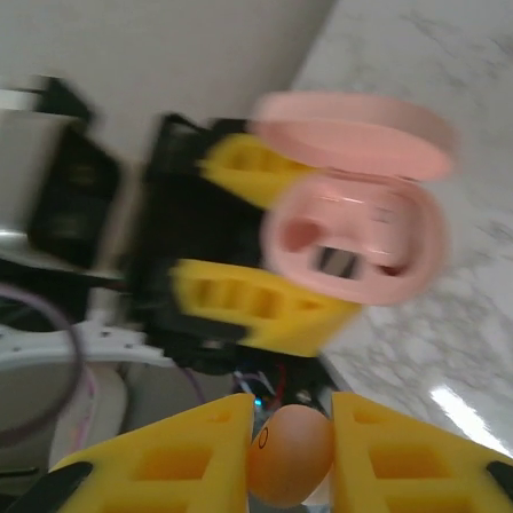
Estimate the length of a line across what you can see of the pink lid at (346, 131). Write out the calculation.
Actual size ≈ 5.6 cm
Endpoints: (252, 121), (453, 143)
Size in pixels = sqrt((453 - 252)^2 + (143 - 121)^2) = 202 px
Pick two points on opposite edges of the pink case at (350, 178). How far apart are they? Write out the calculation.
Actual size ≈ 5.8 cm
Endpoints: (344, 299), (355, 94)
Size in pixels = sqrt((355 - 344)^2 + (299 - 94)^2) = 205 px
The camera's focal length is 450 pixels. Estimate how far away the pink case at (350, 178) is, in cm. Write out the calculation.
Distance = focal length * actual size / size in pixels = 450 * 5.8 / 205 = 12.7 cm
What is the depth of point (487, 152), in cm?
41.7
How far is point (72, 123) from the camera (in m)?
0.134
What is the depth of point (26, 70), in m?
0.554
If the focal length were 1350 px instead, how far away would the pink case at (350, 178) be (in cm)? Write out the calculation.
Distance = focal length * actual size / size in pixels = 1350 * 5.8 / 205 = 38.2 cm
